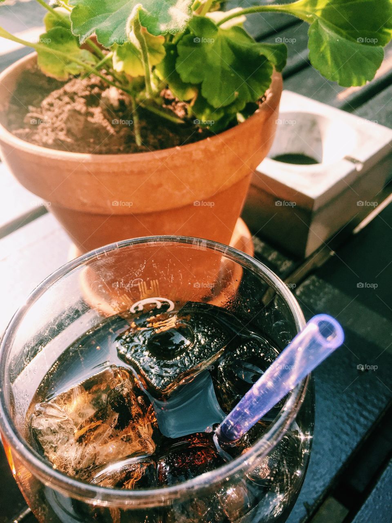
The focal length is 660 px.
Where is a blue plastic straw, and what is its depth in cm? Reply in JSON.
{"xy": [283, 375], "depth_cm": 16.7}
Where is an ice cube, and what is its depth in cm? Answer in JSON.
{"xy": [94, 424], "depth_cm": 19.8}
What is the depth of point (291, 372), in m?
0.166
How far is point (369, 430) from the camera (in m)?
0.235
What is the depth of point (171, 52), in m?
0.253
